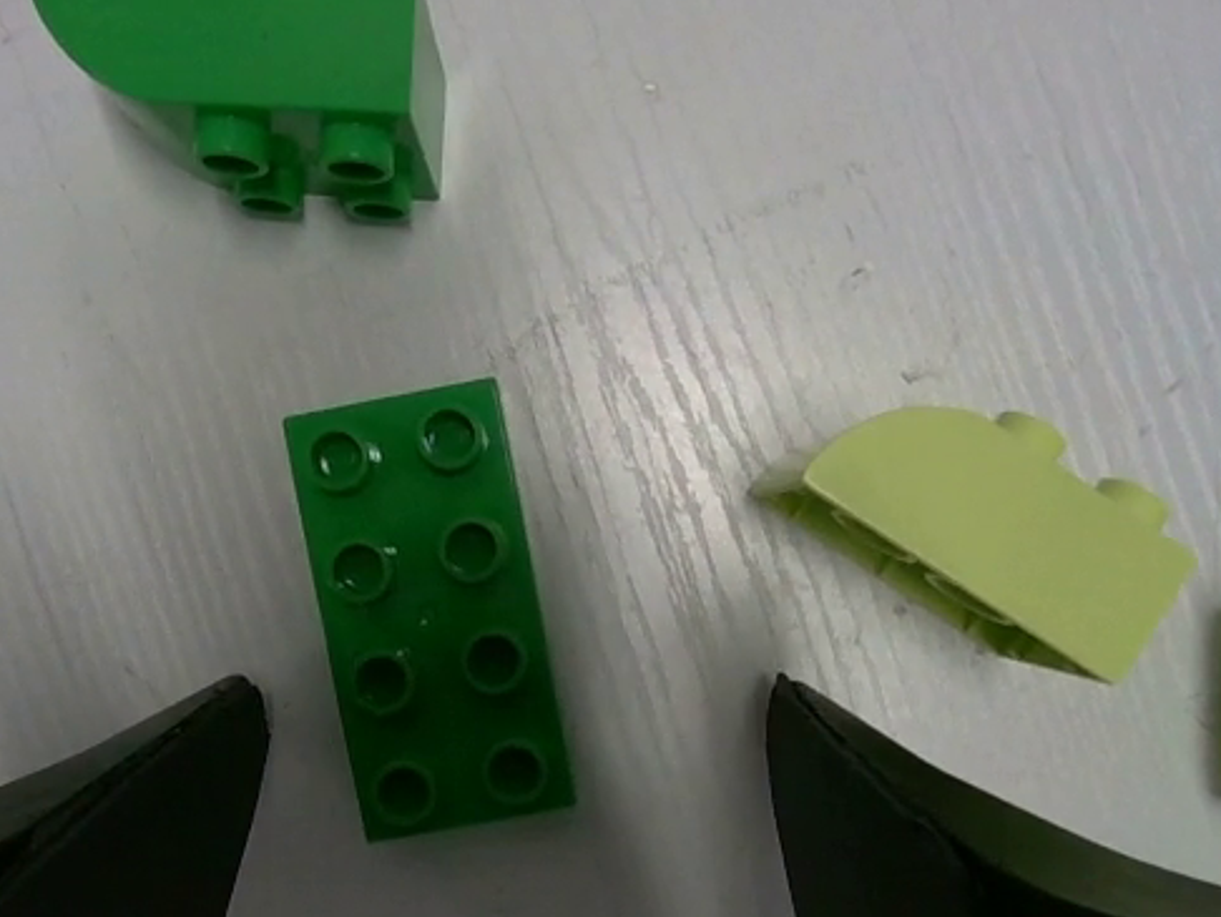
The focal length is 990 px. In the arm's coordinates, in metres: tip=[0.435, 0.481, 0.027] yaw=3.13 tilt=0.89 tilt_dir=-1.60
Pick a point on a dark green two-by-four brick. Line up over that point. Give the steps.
Dark green two-by-four brick: pixel (430, 609)
Spot straight below the gripper: (514, 701)
Offset right in the image ≈ -0.012 m
Offset up in the image ≈ 0.014 m
Image right, in the arm's axes = (cos(yaw), sin(yaw)) = (cos(3.13), sin(3.13)) = (-1.000, 0.012)
Image up, in the arm's axes = (-sin(yaw), cos(yaw)) = (-0.012, -1.000)
Move = offset right · image right + offset up · image up = -0.012 · (-1.000, 0.012) + 0.014 · (-0.012, -1.000) = (0.012, -0.014) m
Target = tip + move = (0.435, 0.481) + (0.012, -0.014) = (0.447, 0.467) m
Length of the move = √(0.012² + (-0.014)²) = 0.018 m
Lined up already (within 0.02 m)? 0.018 < 0.02, so yes
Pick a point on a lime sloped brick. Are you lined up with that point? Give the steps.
Lime sloped brick: pixel (996, 541)
Spot straight below the gripper: (514, 701)
Offset right in the image ≈ 0.059 m
Offset up in the image ≈ 0.023 m
Image right, in the arm's axes = (cos(yaw), sin(yaw)) = (cos(3.13), sin(3.13)) = (-1.000, 0.012)
Image up, in the arm's axes = (-sin(yaw), cos(yaw)) = (-0.012, -1.000)
Move = offset right · image right + offset up · image up = 0.059 · (-1.000, 0.012) + 0.023 · (-0.012, -1.000) = (-0.059, -0.022) m
Target = tip + move = (0.435, 0.481) + (-0.059, -0.022) = (0.376, 0.459) m
Length of the move = √((-0.059)² + (-0.022)²) = 0.063 m
Lined up (within 0.02 m)? 0.063 ≥ 0.02, so no
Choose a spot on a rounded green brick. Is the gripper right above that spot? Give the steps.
Rounded green brick: pixel (242, 64)
Spot straight below the gripper: (514, 701)
Offset right in the image ≈ -0.033 m
Offset up in the image ≈ 0.078 m
Image right, in the arm's axes = (cos(yaw), sin(yaw)) = (cos(3.13), sin(3.13)) = (-1.000, 0.012)
Image up, in the arm's axes = (-sin(yaw), cos(yaw)) = (-0.012, -1.000)
Move = offset right · image right + offset up · image up = -0.033 · (-1.000, 0.012) + 0.078 · (-0.012, -1.000) = (0.032, -0.078) m
Target = tip + move = (0.435, 0.481) + (0.032, -0.078) = (0.467, 0.403) m
Length of the move = √(0.032² + (-0.078)²) = 0.084 m
Lined up (within 0.02 m)? 0.084 ≥ 0.02, so no
